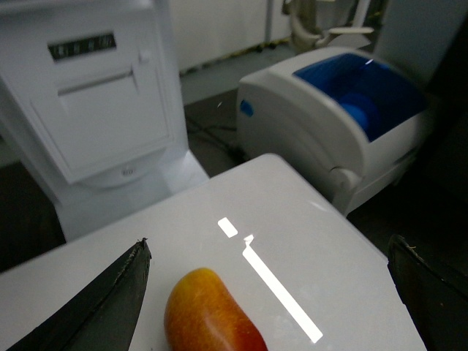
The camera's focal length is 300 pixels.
The camera's distance to the mango @ x=205, y=319 comes out to 20.4 cm.
The left/right displacement of the mango @ x=205, y=319 relative to the tool tip is 3.3 cm to the left.
In image space, the end effector points at the mango @ x=205, y=319 after moving down.
